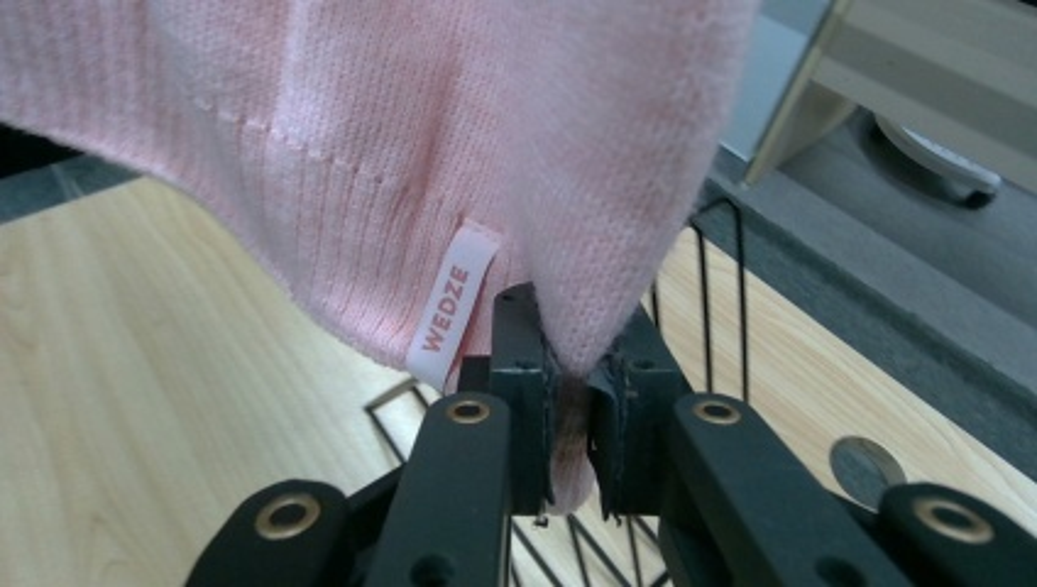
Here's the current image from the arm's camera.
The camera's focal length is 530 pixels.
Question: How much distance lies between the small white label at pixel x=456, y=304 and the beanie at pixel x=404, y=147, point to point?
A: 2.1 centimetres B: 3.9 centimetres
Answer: B

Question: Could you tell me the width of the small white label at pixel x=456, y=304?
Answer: 1.2 centimetres

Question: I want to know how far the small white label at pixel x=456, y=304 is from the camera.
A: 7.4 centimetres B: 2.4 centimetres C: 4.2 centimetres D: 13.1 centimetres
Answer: D

